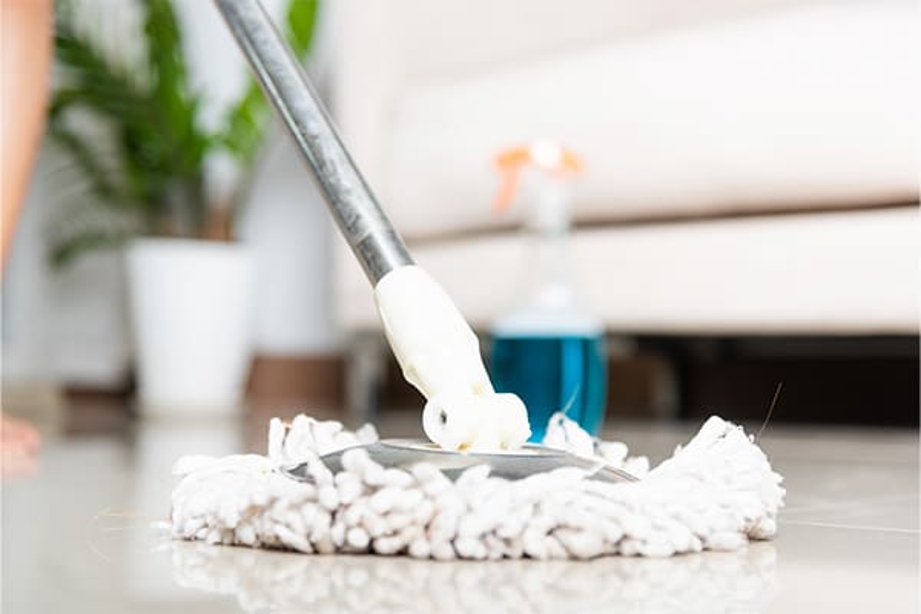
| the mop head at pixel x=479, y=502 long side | 31 cm |
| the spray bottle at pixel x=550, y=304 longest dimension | 23 cm |
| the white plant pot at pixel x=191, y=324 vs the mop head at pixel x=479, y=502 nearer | The mop head |
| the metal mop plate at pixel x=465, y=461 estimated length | 18 cm |
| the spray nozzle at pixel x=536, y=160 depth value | 163 cm |
